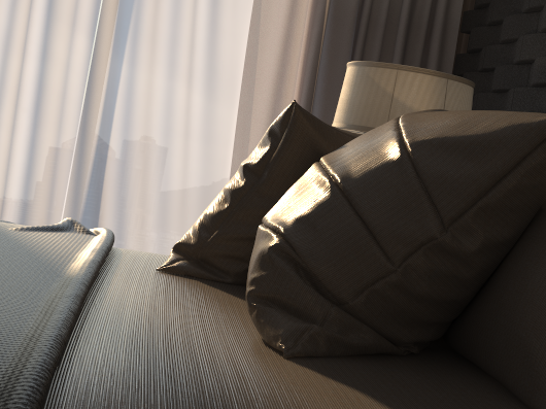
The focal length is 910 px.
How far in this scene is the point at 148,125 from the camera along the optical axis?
3925 millimetres

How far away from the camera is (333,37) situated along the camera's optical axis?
4069 mm

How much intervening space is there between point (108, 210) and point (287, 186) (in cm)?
236

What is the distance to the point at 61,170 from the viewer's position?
3.88m

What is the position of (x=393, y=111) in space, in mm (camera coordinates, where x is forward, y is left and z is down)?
(2812, -375, -290)

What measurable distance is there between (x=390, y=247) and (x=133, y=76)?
2.77m

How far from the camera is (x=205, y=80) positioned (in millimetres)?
3998

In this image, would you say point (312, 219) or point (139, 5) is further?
point (139, 5)

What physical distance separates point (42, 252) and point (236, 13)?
250 centimetres

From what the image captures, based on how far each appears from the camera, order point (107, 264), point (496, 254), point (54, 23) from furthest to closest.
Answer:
point (54, 23) → point (107, 264) → point (496, 254)

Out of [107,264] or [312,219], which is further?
[107,264]

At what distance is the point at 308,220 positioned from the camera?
4.42 ft

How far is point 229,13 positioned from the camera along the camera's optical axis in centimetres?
395

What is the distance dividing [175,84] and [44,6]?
2.10 feet

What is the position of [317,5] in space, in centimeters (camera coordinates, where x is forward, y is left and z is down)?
(399, -20, -89)

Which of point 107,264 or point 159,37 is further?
point 159,37

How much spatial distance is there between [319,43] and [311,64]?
0.33ft

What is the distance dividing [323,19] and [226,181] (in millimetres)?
845

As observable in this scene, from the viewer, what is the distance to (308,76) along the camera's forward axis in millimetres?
3973

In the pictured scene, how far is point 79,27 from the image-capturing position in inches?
151

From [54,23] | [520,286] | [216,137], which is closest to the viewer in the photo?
[520,286]

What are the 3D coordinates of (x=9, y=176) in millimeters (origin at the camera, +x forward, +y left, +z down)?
(3821, 1104, -119)

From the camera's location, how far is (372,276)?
1.30 metres
